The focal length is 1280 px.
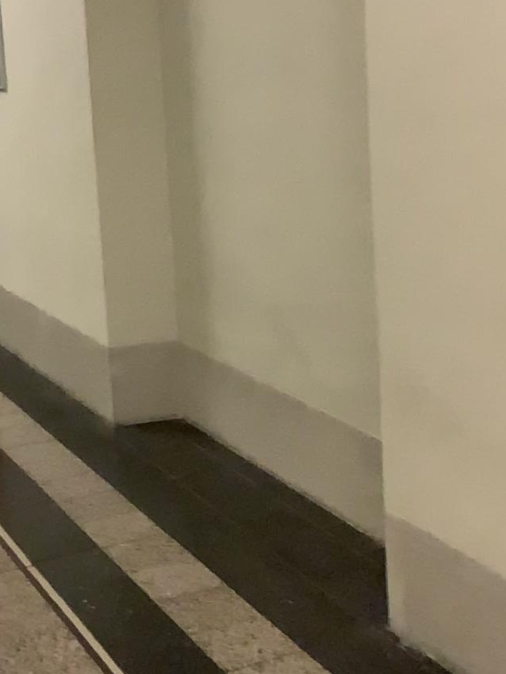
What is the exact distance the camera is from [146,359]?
15.4 feet

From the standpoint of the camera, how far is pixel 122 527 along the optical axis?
12.5ft

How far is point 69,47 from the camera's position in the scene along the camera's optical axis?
15.2ft

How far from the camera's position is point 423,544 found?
2.98 metres

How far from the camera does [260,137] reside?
3935 mm

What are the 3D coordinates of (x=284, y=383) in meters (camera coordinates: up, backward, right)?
(-0.14, -4.04, 0.10)

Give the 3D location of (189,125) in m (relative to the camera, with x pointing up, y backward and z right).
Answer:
(0.74, -4.42, -0.22)

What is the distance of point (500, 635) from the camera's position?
9.04 ft

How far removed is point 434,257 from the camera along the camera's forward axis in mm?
2765

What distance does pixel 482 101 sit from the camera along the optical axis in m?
2.52

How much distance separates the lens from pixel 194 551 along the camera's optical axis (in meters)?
3.63

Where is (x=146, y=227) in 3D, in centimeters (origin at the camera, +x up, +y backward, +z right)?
(39, -460, -38)
